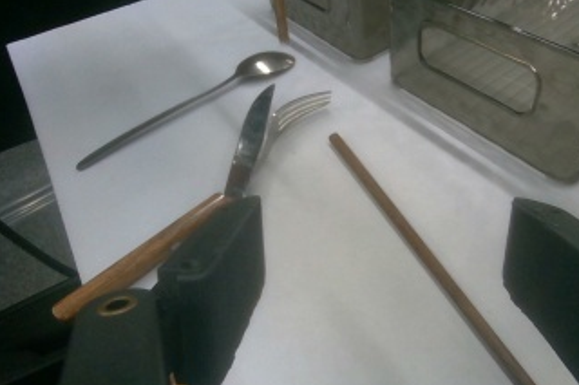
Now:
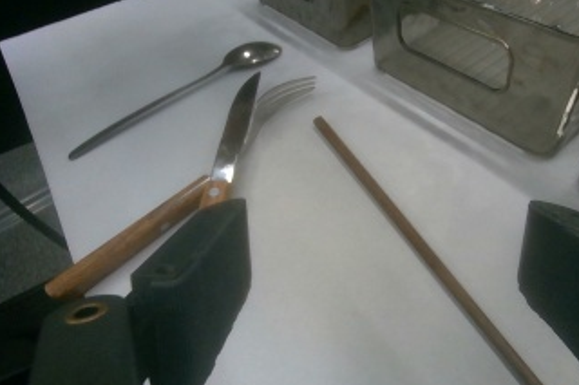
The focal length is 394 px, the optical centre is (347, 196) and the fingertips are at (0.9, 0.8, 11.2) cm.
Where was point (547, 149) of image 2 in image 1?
[570, 174]
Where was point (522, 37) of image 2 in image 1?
[551, 62]
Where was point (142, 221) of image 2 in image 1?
[153, 240]
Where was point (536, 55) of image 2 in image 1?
[566, 81]
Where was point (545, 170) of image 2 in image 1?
[568, 197]
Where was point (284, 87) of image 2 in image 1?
[300, 102]
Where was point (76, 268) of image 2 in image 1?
[84, 289]
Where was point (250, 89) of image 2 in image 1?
[264, 102]
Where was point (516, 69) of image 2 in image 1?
[543, 94]
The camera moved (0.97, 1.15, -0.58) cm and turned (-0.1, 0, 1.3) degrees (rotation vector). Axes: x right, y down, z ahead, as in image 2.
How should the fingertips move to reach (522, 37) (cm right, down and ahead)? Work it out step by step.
In image 1: (551, 62)
Lens distortion: small
With the camera's turn undone = (551, 62) rotated by (0.1, 0, -1.3) degrees = (548, 57)
Disparity in x = 548 − 522 = 26 px
Pixels from centre = 548 − 347 = 201 px
Depth = (focal length × move right − pixels from centre × move ahead) ÷ disparity = (394 × 0.97 − 201 × (-0.58)) ÷ 26 = (382.18 − (-116.58)) ÷ 26 = 498.76 ÷ 26 = 19.2 cm
Right of the camera ≈ 8.6 cm
Down from the camera ≈ -7.9 cm
Offset = (right, down, depth) − fingertips = (8.6, -7.9, 19.2) − (0.9, 0.8, 11.2) = (7.7, -8.7, 8.0) cm
Would the fingertips close on that exact spot? no
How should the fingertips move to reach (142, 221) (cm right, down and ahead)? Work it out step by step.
In image 1: (153, 240)
Lens distortion: small
With the camera's turn undone = (153, 240) rotated by (0.1, 0, -1.3) degrees = (154, 244)
Disparity in y = 244 − 221 = 23 px
Pixels from centre = 244 − 196 = 48 px
Depth = (focal length × move down − pixels from centre × move ahead) ÷ disparity = (394 × 1.15 − 48 × (-0.58)) ÷ 23 = (453.1 − (-27.84)) ÷ 23 = 480.94 ÷ 23 = 20.9 cm
Right of the camera = (x − centre x) × depth ÷ focal length = (142 − 347) × 20.9 ÷ 394 = -10.9 cm
Down from the camera = (y − centre y) × depth ÷ focal length = (221 − 196) × 20.9 ÷ 394 = 1.3 cm
Offset = (right, down, depth) − fingertips = (-10.9, 1.3, 20.9) − (0.9, 0.8, 11.2) = (-11.8, 0.5, 9.7) cm
Would the fingertips close on that exact spot? no
